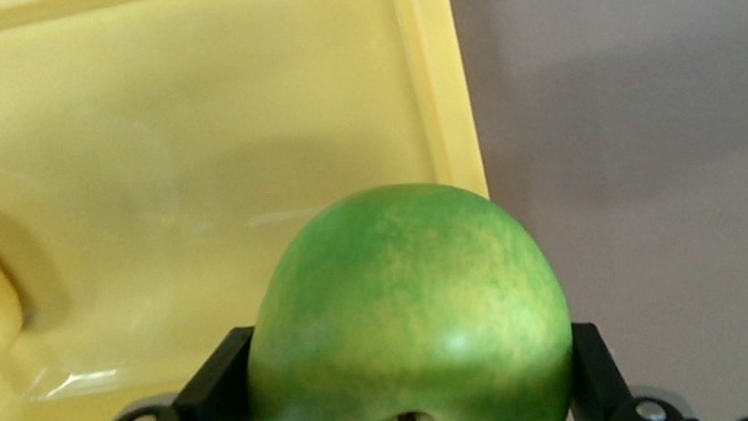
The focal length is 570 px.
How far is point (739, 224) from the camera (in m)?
0.296
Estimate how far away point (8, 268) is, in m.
0.309
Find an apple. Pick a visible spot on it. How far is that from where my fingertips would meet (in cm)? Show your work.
Where the fingertips would meet: pixel (414, 339), depth ~ 16.4 cm
Apple: pixel (408, 323), depth ~ 11.4 cm
Forward = object depth - fingertip depth = 11.4 - 16.4 = -5.0 cm
Right of the fingertips ~ 0.2 cm
Down from the fingertips ~ -2.1 cm
Straight-line distance = sqrt(forward**2 + right**2 + down**2) = sqrt((-5.0)**2 + 0.2**2 + (-2.1)**2) = 5.4 cm
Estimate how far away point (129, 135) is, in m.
0.272
